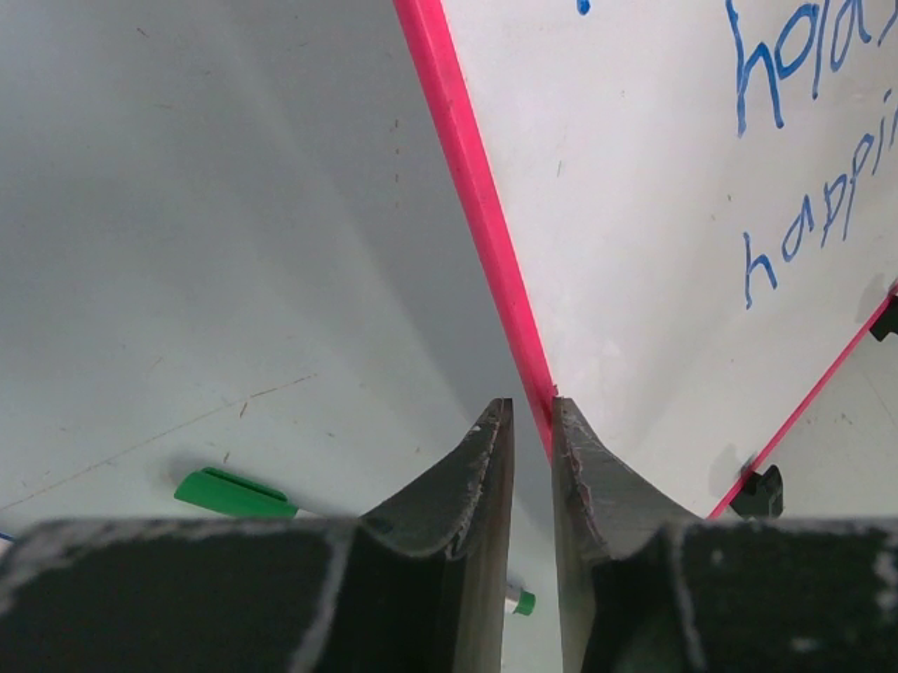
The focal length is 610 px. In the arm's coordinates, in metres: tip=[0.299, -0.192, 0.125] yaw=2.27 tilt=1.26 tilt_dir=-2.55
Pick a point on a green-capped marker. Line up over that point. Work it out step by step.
Green-capped marker: at (235, 494)
Spot straight below the gripper: (451, 480)
Error right in the image ≈ -0.082 m
Error up in the image ≈ -0.009 m
Image right, in the arm's axes = (cos(yaw), sin(yaw)) = (cos(2.27), sin(2.27)) = (-0.644, 0.765)
Image up, in the arm's axes = (-sin(yaw), cos(yaw)) = (-0.765, -0.644)
Move = error right × image right + error up × image up = -0.082 × (-0.644, 0.765) + (-0.009) × (-0.765, -0.644) = (0.060, -0.057) m
New position = tip + move = (0.299, -0.192) + (0.060, -0.057) = (0.359, -0.249) m
Distance to move = √(0.060² + (-0.057)²) = 0.083 m
Lined up before moving (within 0.02 m)? 0.083 ≥ 0.02, so no
